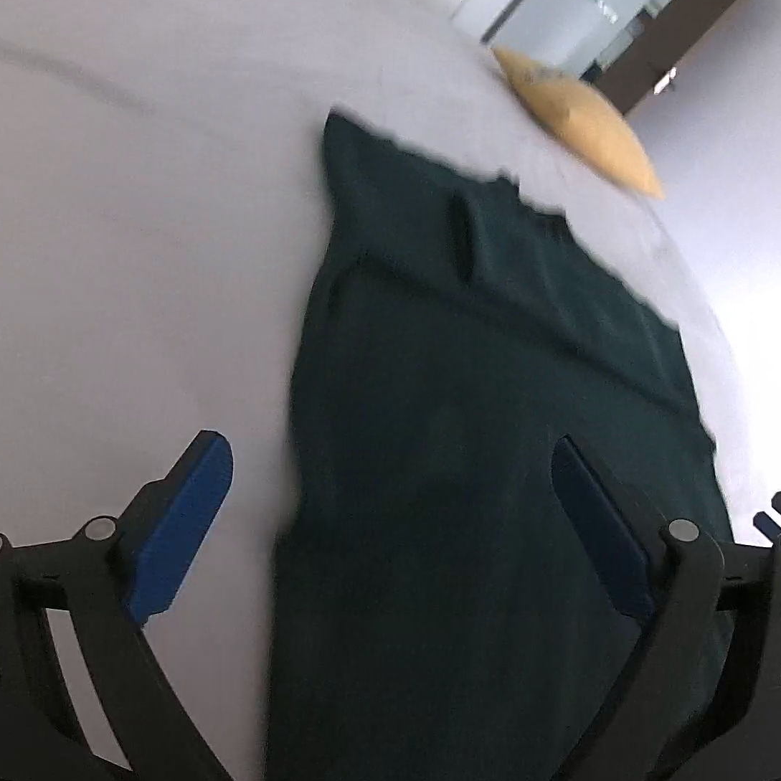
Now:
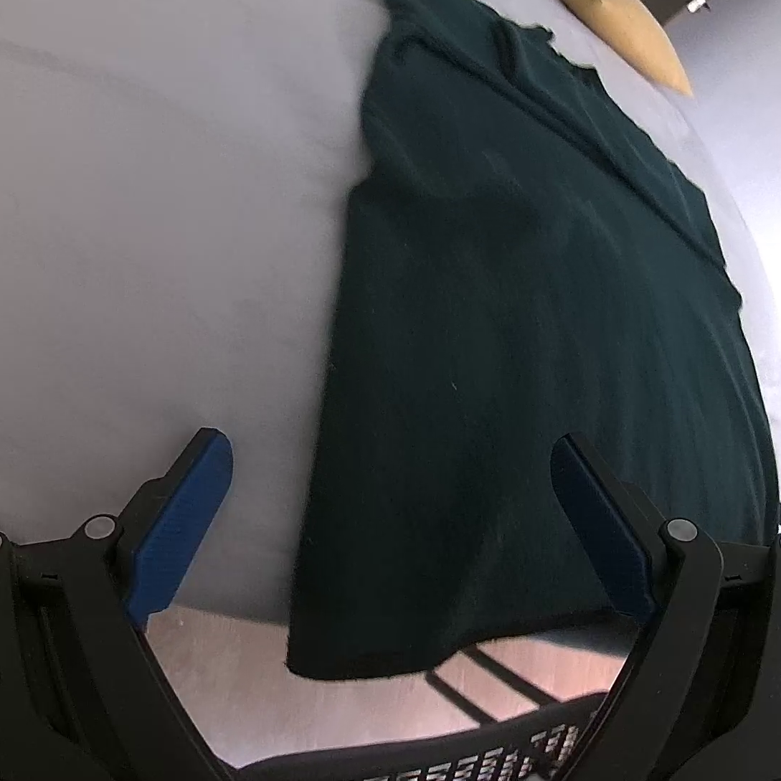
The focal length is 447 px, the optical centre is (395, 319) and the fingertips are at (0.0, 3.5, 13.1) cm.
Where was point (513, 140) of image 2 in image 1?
[465, 382]
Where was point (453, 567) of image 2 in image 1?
out of view
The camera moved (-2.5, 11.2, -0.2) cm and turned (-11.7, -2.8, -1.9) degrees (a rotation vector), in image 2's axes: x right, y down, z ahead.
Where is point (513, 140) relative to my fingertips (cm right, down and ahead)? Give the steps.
Match in image 1: (465, 382)
Lens distortion: too large to triangulate
Estimated depth ≈ 29.6 cm
Right of the camera ≈ 8.5 cm
Down from the camera ≈ -13.0 cm
Offset = (right, down, depth) − fingertips = (8.5, -13.0, 29.6) − (0.0, 3.5, 13.1) = (8.5, -16.5, 16.5) cm
Is that point where the fingertips would close? no
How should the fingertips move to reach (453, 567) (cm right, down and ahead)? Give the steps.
Match in image 1: out of view, so can't triangulate
Estimated depth ≈ 14.5 cm
Right of the camera ≈ 2.1 cm
Down from the camera ≈ 9.1 cm
Offset = (right, down, depth) − fingertips = (2.1, 9.1, 14.5) − (0.0, 3.5, 13.1) = (2.1, 5.6, 1.4) cm
Is that point where the fingertips would close? no
